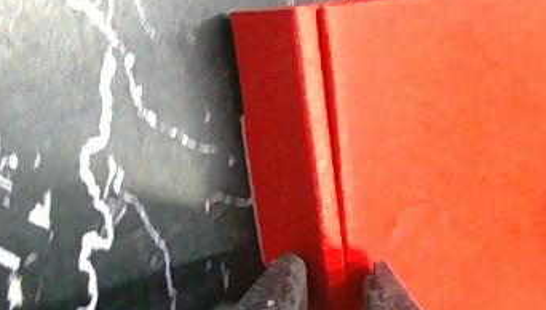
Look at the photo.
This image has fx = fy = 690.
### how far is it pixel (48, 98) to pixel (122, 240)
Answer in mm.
31 mm

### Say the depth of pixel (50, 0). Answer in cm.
13.0 cm

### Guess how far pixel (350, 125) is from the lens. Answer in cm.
13.6 cm

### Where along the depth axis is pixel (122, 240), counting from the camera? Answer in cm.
14.2 cm

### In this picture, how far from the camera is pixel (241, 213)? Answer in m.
0.157 m

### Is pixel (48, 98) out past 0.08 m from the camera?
yes

